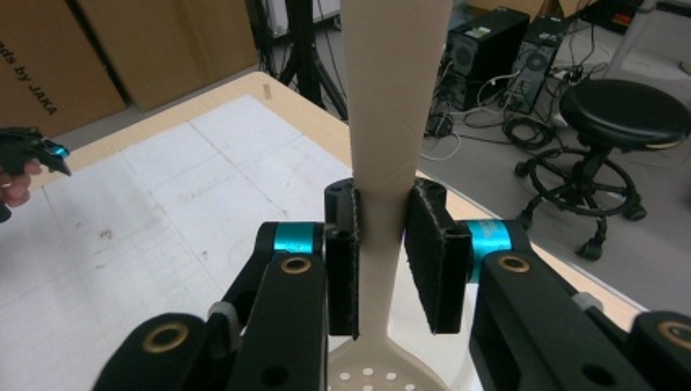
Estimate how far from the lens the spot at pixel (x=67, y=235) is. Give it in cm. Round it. 50 cm
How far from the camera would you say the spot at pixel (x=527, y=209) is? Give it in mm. 1253 mm
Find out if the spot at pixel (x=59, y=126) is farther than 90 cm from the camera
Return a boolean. true
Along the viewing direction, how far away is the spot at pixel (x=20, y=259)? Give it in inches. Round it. 19 in
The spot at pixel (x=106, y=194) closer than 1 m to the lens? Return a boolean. true
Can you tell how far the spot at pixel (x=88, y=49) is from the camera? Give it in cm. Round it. 160 cm
